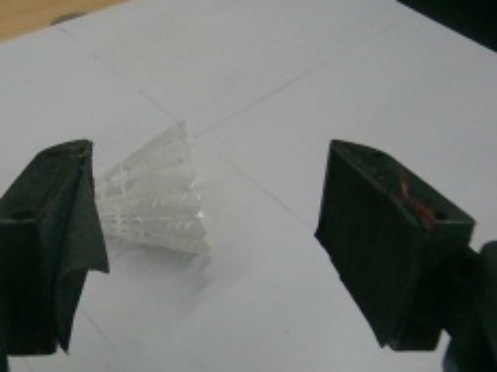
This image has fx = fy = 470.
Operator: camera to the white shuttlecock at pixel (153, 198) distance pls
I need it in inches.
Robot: The depth is 7.5 in.
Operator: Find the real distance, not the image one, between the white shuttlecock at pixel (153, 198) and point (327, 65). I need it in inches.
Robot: roughly 8.7 in
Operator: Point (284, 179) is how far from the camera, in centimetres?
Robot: Approximately 27.6 cm.
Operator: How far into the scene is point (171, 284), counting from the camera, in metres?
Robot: 0.214 m, roughly.
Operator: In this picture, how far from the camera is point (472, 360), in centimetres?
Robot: Close to 7.7 cm.
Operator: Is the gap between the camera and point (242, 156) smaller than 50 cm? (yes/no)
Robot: Yes
